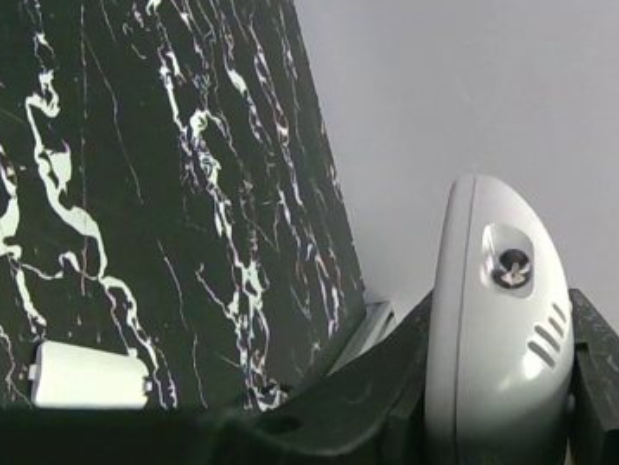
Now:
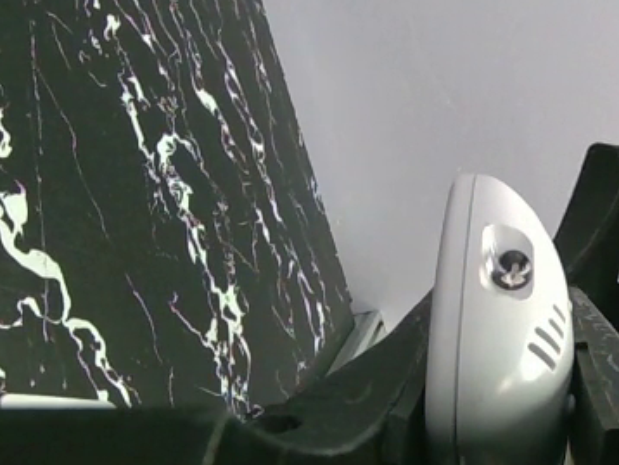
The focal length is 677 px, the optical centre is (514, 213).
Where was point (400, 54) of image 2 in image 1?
[423, 49]
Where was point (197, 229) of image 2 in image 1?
[224, 203]
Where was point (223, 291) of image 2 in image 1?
[246, 266]
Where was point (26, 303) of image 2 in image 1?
[67, 257]
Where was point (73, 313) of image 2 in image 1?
[108, 272]
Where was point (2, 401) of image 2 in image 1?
[42, 348]
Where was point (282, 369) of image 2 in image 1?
[298, 347]
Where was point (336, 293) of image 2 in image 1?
[350, 280]
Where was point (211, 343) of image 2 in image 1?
[233, 315]
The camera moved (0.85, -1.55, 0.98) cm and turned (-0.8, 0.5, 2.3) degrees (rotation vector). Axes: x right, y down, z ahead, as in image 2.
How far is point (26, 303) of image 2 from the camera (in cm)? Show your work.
Same point in image 1: (67, 257)
Lens distortion: too large to triangulate
Depth by eye ~ 29.1 cm
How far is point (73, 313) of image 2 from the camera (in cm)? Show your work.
Same point in image 1: (108, 272)
Lens distortion: small
Without the rotation = (108, 272) rotated by (0.8, -0.5, -2.3) degrees = (103, 279)
Disparity in y = 279 - 313 = -34 px
Pixels from centre = 279 - 213 = 66 px
Depth = (focal length * move down - pixels from centre * move ahead) / disparity = (677 * (-1.55) - 66 * 0.98) / (-34) = (-1049.35 - 64.68) / (-34) = -1114.03 / (-34) = 32.8 cm
